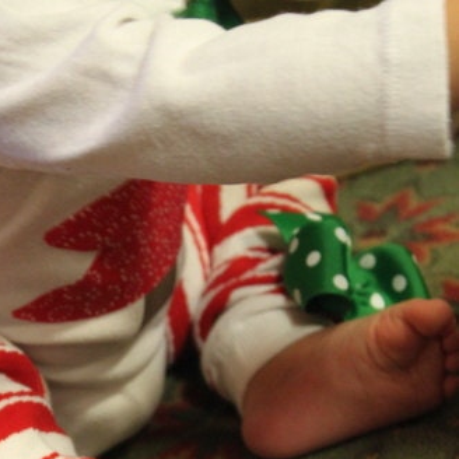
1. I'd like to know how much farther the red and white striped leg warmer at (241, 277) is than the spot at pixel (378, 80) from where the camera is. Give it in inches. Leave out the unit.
8.5
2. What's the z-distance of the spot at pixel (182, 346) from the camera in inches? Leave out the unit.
31.9
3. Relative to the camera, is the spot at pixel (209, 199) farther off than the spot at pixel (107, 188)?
Yes.
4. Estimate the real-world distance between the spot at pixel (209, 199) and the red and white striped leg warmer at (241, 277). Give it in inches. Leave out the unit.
2.4
